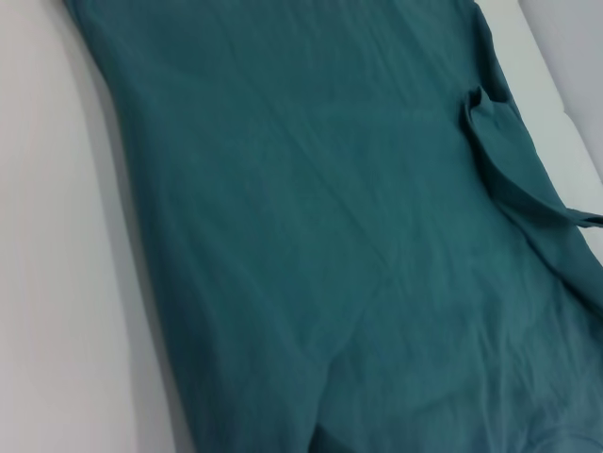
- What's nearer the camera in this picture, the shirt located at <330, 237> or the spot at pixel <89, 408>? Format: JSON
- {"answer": "spot at pixel <89, 408>"}
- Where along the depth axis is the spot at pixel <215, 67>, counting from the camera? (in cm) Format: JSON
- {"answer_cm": 26.9}
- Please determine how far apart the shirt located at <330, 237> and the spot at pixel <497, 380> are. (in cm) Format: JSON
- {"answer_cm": 15.0}
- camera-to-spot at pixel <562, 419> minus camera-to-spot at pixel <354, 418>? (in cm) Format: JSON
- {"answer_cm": 14.5}
